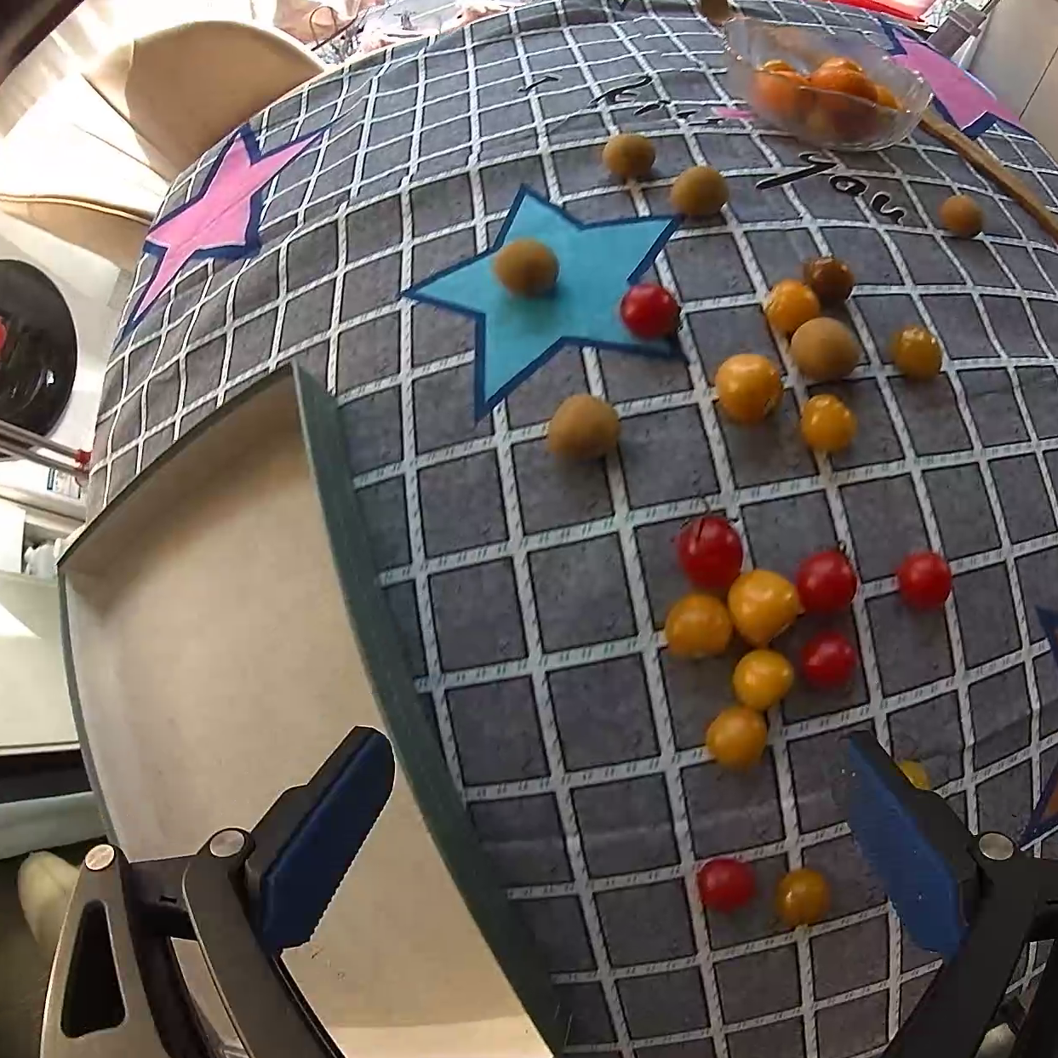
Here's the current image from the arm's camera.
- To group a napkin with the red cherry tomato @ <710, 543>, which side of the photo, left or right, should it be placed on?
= right
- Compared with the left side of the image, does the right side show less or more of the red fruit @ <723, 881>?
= more
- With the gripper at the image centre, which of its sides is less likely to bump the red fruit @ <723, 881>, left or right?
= left
